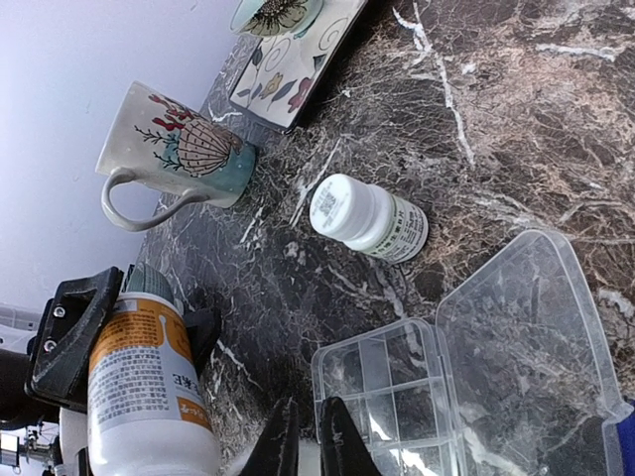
Question: quick depth q: does the small white-capped bottle at 380,225 need to go farther from the cam or closer to the cam to get to the shell-patterned mug? Answer in JSON.
Answer: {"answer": "farther"}

Question: If the white labelled pill bottle at 149,423 is your reference, is the floral tray at 283,71 up or down in this image? Answer in JSON.
Answer: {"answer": "up"}

Question: From the gripper, is the small white-capped bottle at 380,225 toward the right or left edge of the image? Answer in JSON.
Answer: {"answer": "right"}

Question: Answer right or left: where is the shell-patterned mug relative to the floral tray at 283,71 in the photo? Answer in JSON.
Answer: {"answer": "left"}

Question: To come in line with the gripper, should the white labelled pill bottle at 149,423 be moved right or left in this photo? Answer in JSON.
Answer: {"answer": "right"}

Question: Seen from the camera, does the small white-capped bottle at 380,225 have to move closer or farther to get over to the white labelled pill bottle at 149,423? Answer in JSON.
Answer: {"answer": "closer"}

